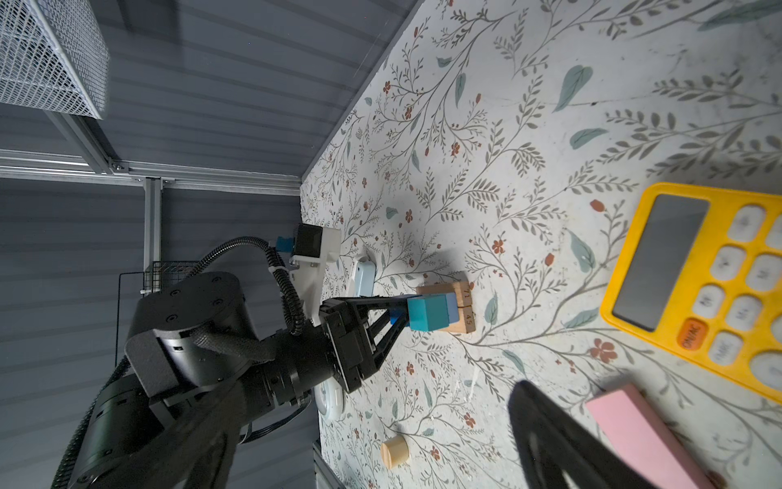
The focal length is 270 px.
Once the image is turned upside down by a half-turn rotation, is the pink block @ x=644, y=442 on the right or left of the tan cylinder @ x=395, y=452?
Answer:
Left
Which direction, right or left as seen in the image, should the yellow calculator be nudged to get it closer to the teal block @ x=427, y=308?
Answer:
Left
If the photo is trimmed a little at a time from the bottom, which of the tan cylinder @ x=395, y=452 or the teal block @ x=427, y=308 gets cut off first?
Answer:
The tan cylinder
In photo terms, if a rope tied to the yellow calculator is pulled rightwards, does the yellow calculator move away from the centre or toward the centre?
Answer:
Away from the centre
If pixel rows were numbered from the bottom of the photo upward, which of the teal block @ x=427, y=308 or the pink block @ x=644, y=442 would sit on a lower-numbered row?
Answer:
The pink block
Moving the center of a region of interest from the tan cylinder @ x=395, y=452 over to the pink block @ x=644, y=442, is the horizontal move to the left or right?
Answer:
Right
